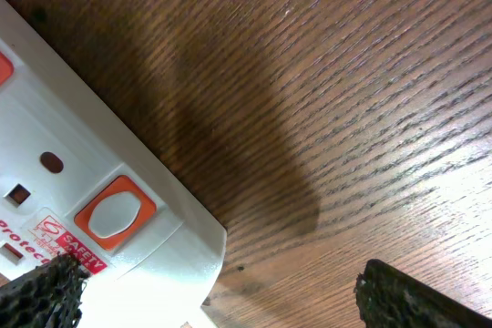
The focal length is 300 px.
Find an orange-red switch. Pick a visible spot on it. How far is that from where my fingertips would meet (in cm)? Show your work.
Where the fingertips would meet: pixel (222, 271), depth ≈ 9.5 cm
Orange-red switch: pixel (121, 209), depth ≈ 9.0 cm
Ahead = object depth - fingertip depth = 9.0 - 9.5 = -0.5 cm
Right of the fingertips ≈ -3.1 cm
Down from the fingertips ≈ -2.1 cm
Straight-line distance = √(ahead² + right² + down²) = √((-0.5)² + (-3.1)² + (-2.1)²) = 3.8 cm
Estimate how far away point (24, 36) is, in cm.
8.4
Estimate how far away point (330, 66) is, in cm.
9.1
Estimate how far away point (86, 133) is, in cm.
8.4
